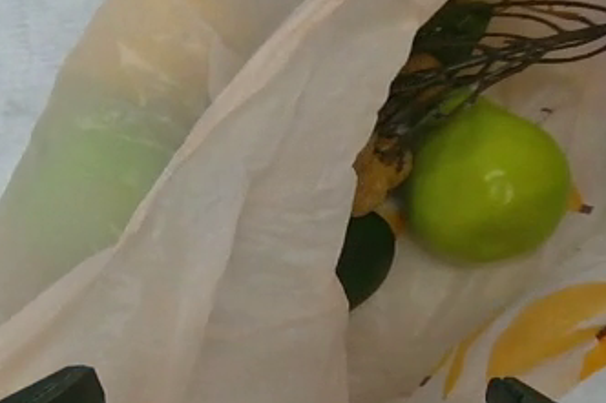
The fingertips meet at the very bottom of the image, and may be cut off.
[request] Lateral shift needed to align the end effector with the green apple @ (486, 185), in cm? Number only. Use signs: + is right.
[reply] 7.4
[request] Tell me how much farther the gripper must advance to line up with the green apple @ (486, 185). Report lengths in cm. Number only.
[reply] 14.8
